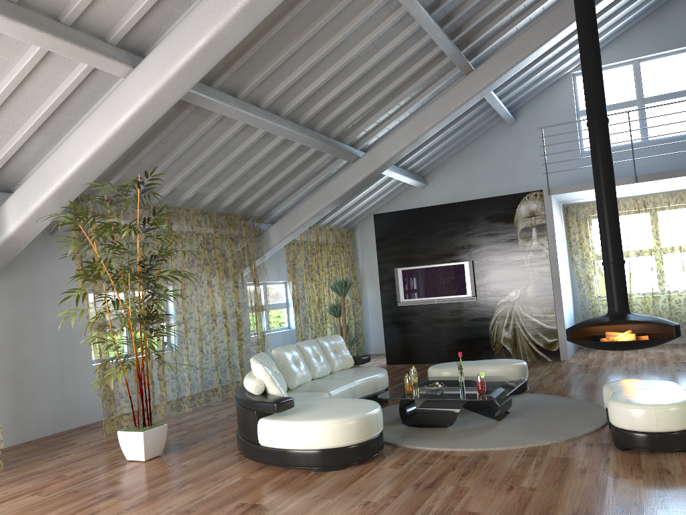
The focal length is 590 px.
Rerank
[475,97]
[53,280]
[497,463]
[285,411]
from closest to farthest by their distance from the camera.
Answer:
[497,463] < [285,411] < [53,280] < [475,97]

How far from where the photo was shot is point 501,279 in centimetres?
935

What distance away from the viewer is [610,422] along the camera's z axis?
15.8 ft

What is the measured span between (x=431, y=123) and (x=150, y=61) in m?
4.47

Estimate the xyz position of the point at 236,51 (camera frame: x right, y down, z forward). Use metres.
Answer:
(-1.02, -1.97, 5.69)

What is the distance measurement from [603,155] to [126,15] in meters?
5.15

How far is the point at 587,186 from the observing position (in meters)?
8.81

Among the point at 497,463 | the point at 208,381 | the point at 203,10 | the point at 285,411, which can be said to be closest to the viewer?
the point at 497,463

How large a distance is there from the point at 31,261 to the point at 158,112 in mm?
2829

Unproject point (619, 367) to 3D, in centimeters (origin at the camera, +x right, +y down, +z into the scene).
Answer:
(365, 146, 784)

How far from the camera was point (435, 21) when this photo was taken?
6594mm

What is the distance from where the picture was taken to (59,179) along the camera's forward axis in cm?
516

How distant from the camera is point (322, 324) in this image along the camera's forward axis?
16805mm

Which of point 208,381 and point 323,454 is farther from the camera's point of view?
point 208,381

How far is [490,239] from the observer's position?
9438mm

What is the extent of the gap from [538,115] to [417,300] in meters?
4.09

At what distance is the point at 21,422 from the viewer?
248 inches

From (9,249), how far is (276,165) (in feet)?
11.5

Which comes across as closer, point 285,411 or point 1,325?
point 285,411

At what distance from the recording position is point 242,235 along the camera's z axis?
1354 cm

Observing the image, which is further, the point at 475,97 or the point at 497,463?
the point at 475,97

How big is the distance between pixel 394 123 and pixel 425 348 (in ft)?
12.2

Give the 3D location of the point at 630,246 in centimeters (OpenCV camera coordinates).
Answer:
(713, -27, 1476)
